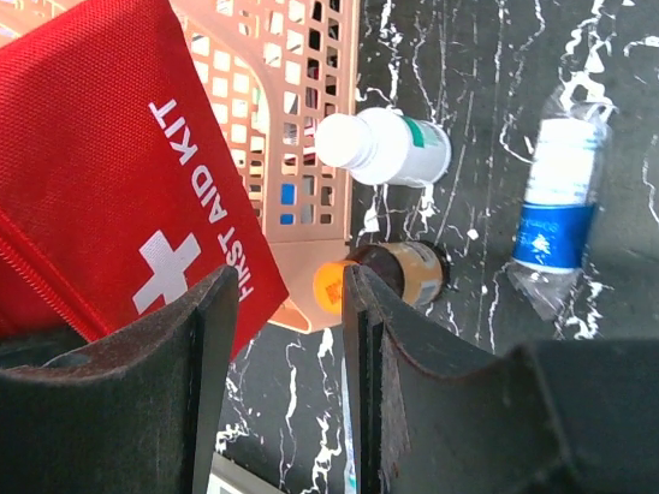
Query: Estimate the white bottle at [384, 147]'s real width, not how big it looks in the image. (Unit: inches) Tell me briefly.
Result: The white bottle at [384, 147] has a width of 1.7 inches.
Query: Judging from the image, how far is the brown bottle at [404, 273] from the blue-labelled bottle at [557, 209], in inches? Tell me briefly.
Result: Between the brown bottle at [404, 273] and the blue-labelled bottle at [557, 209], the distance is 3.5 inches.
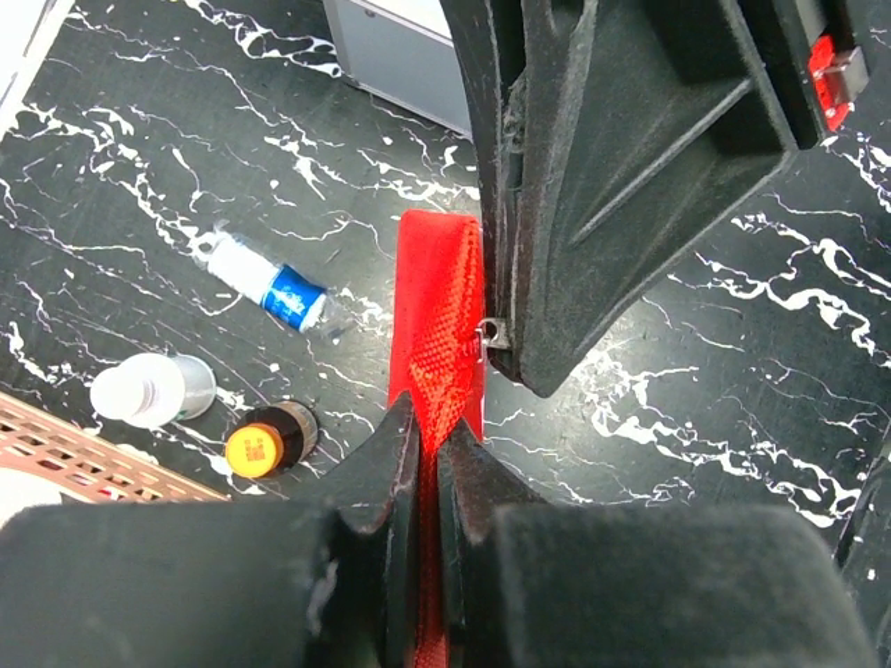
Query: Estimate the white-capped bottle at [151, 387]'s real width, not how big it looks in the image. (Unit: inches) Tell me briefly.
Result: The white-capped bottle at [151, 387] has a width of 1.8 inches.
Query: Judging from the image, how far is the blue label at [272, 283] from the orange cap at [265, 439], in inches? Tell me briefly.
Result: Between the blue label at [272, 283] and the orange cap at [265, 439], the distance is 4.7 inches.
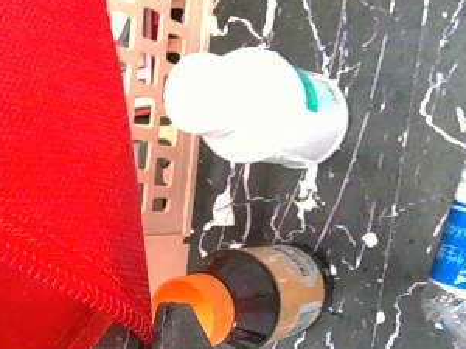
Query: Judging from the image, how far is the white bottle at [255, 107] from the brown bottle at [275, 297], in inches? Tell me briefly.
Result: Between the white bottle at [255, 107] and the brown bottle at [275, 297], the distance is 3.0 inches.
